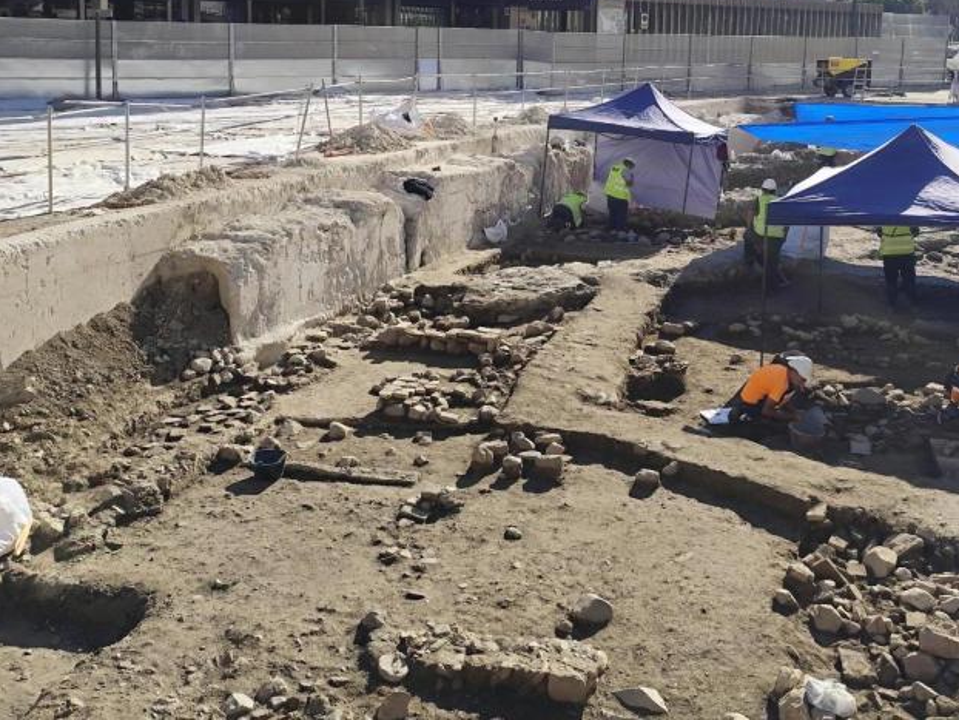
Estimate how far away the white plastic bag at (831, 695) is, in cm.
591.4
